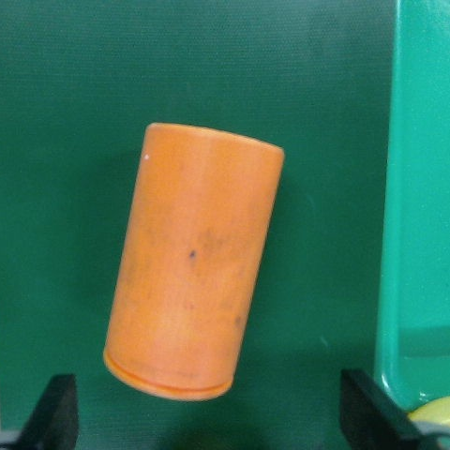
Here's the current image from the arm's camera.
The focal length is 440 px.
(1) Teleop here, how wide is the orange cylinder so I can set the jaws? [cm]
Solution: 4.3 centimetres
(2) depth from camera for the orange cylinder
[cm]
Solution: 12.5 centimetres
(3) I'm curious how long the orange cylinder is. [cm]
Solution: 8.0 centimetres
